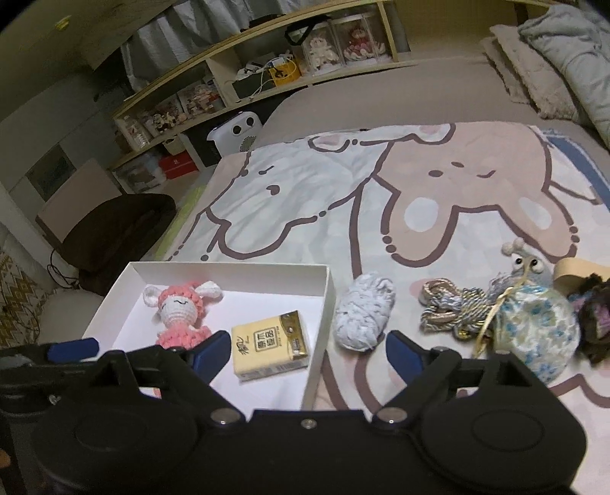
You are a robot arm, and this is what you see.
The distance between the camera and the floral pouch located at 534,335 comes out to 17.0 centimetres.
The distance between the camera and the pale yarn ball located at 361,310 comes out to 24.8 centimetres.
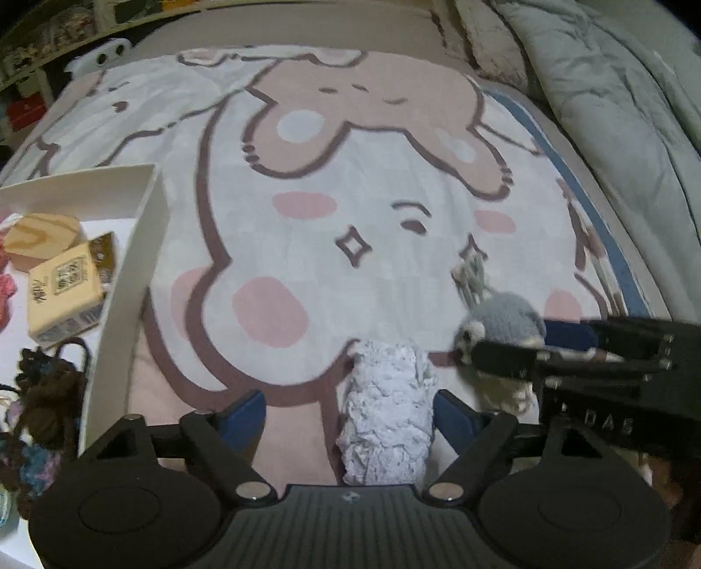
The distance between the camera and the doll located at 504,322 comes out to 16.9 centimetres.
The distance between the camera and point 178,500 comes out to 5.2 centimetres.
